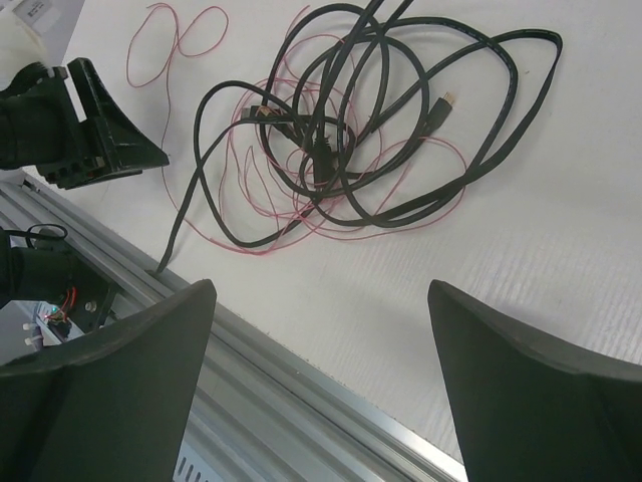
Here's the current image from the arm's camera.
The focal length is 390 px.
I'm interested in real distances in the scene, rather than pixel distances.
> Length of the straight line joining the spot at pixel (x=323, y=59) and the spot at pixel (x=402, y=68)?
Roughly 3.1 inches
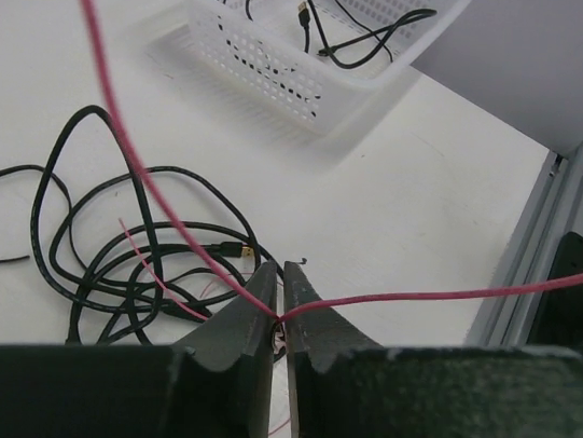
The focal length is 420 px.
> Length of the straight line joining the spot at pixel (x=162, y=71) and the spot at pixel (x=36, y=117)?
Roughly 5.9 inches
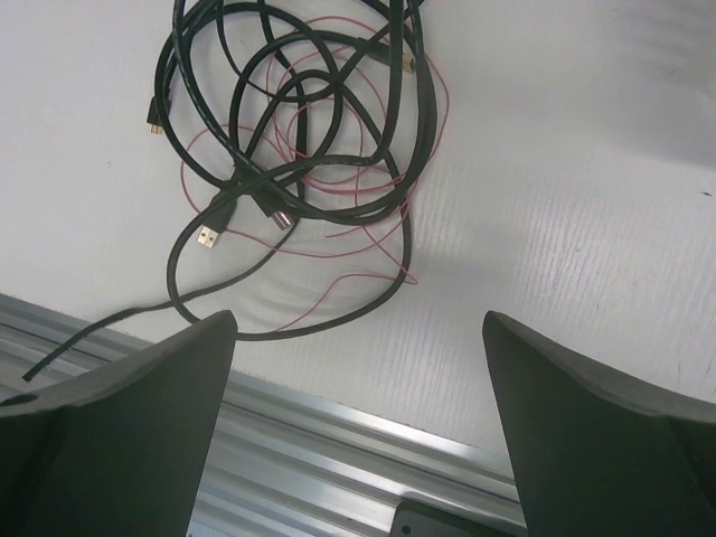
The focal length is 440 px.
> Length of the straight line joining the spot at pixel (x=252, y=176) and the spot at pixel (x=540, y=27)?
Roughly 7.7 inches
